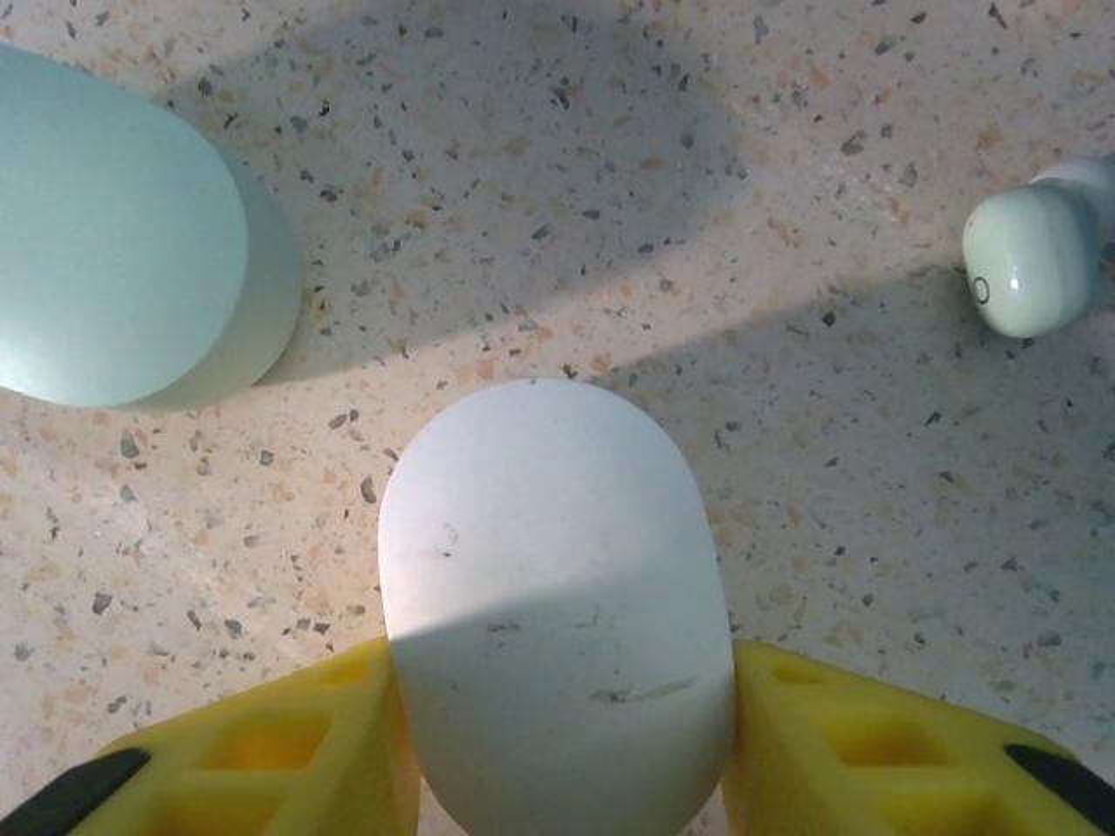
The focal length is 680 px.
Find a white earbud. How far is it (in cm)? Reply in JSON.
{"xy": [1035, 235], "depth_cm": 9.1}
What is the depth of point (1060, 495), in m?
0.102
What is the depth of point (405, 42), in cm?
10.8
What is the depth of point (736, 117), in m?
0.106
